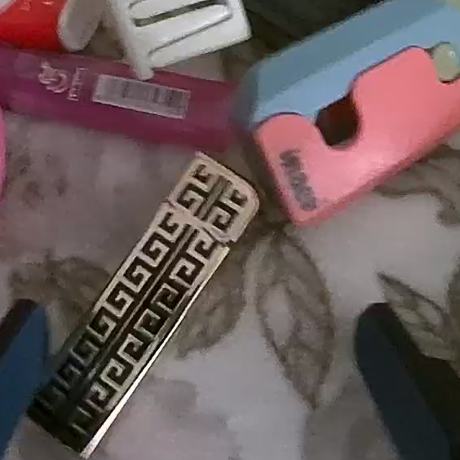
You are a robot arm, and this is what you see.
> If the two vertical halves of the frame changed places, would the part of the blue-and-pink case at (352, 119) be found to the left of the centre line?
yes
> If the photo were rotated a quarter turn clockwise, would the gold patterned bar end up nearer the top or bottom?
top
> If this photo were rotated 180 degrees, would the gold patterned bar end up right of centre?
yes
